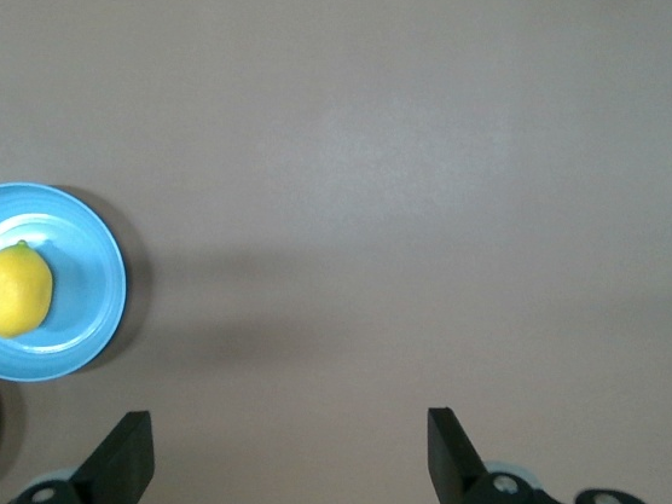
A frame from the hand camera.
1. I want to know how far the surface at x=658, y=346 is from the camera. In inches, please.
20.4
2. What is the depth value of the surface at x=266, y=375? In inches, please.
19.6
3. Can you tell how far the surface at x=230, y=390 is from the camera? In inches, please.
19.6
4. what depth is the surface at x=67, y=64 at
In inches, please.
17.9
